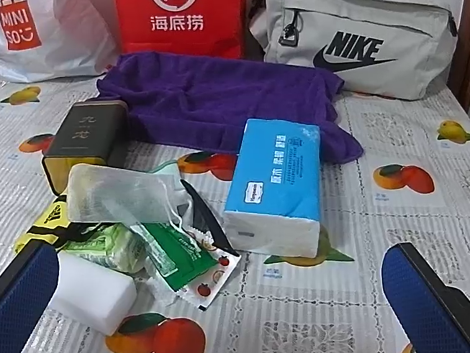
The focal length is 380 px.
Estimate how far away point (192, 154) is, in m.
0.50
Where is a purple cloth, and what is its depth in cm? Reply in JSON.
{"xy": [197, 102], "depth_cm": 58.9}
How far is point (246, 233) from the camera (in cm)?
34.9
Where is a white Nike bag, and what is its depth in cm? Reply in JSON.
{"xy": [387, 43], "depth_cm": 58.3}
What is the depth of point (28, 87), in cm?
66.6
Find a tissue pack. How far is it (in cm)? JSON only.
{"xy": [273, 200], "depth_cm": 34.3}
